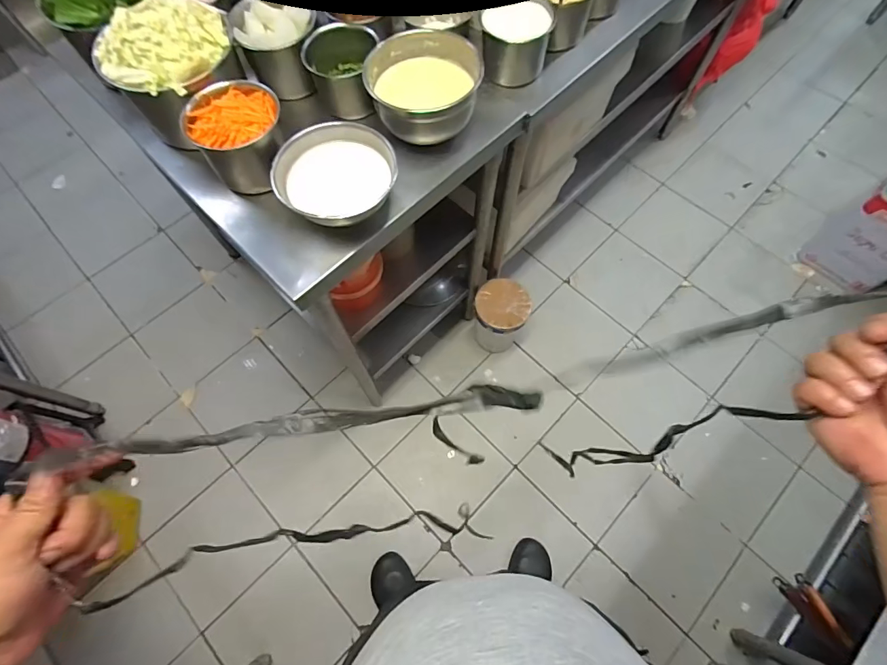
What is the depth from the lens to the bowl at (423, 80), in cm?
68.3
